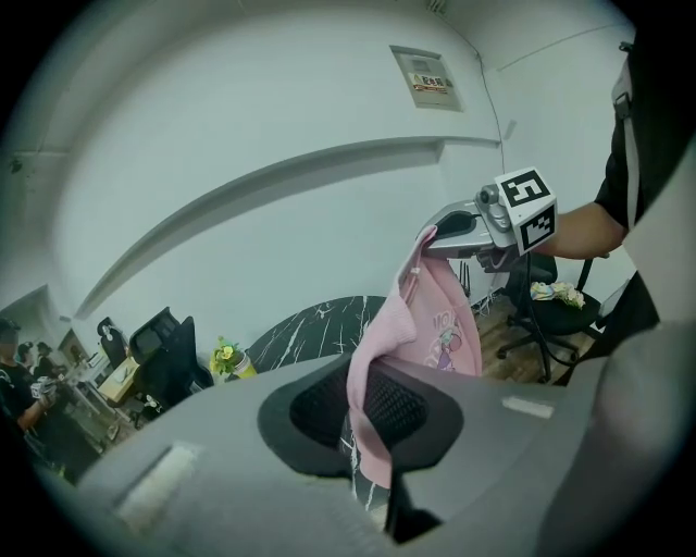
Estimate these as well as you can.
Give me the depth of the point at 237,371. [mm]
406 mm
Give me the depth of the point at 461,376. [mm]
61 mm
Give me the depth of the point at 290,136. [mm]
667 mm
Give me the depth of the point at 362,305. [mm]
746 mm
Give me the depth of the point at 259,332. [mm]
1139 mm
